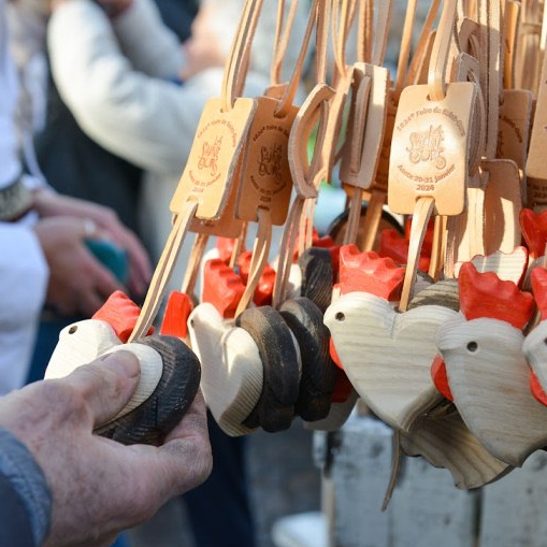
[request] Next: overall length of the wooden rooster carving seen at (494, 369). [centimeters]
[reply] 8.0 centimeters
[request] From the camera, how far is the wooden rooster carving seen at (494, 369) (centimeters)?
[reply] 56.7 centimeters
